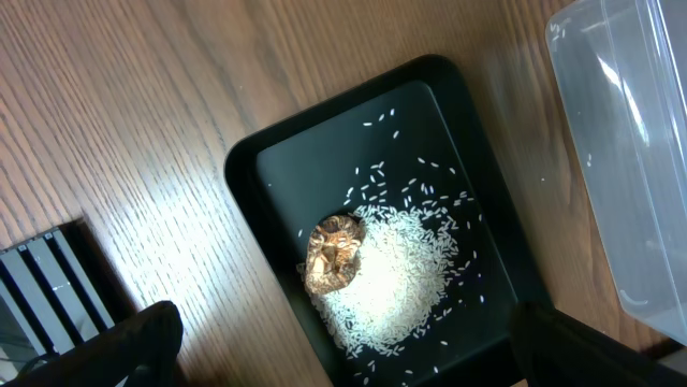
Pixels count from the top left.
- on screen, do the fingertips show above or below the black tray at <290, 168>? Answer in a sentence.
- The fingertips appear below the black tray at <290, 168> in the photo.
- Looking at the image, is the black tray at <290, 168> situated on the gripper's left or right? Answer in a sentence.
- In the photo, the black tray at <290, 168> is found to the left of the gripper.
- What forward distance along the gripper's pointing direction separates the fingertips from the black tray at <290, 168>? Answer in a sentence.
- For the fingertips to be even with the black tray at <290, 168>, the arm must advance 7.6 inches.
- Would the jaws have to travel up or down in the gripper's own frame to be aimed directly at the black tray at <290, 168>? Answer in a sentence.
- To aim directly at the black tray at <290, 168>, the end effector must shift, in its own frame, down.
